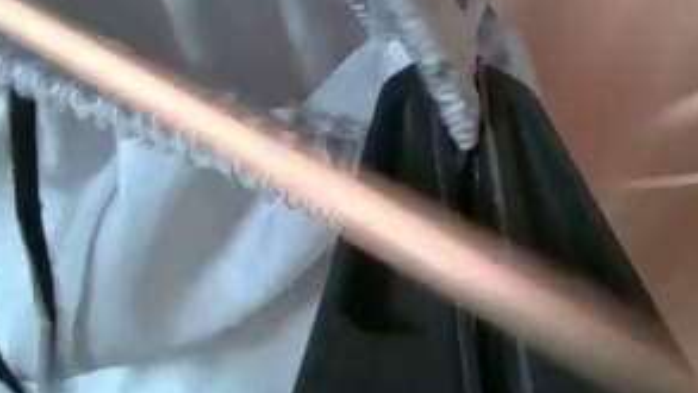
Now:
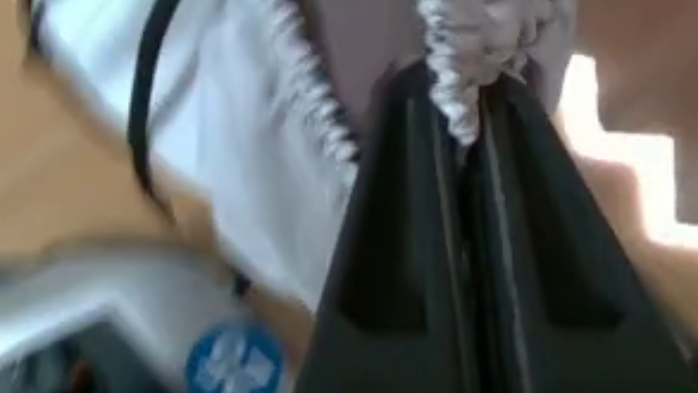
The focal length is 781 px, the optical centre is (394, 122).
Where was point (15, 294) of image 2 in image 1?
out of view
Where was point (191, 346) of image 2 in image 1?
out of view
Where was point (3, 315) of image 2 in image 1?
out of view
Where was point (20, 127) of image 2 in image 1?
out of view
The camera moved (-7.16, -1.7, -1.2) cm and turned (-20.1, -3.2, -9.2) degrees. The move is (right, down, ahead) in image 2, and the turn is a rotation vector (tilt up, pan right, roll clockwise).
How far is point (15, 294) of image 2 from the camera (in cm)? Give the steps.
Match in image 1: out of view, so can't triangulate
Depth by eye ~ 84.4 cm
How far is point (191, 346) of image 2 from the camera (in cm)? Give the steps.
Match in image 1: out of view, so can't triangulate
Depth by eye ~ 85.3 cm
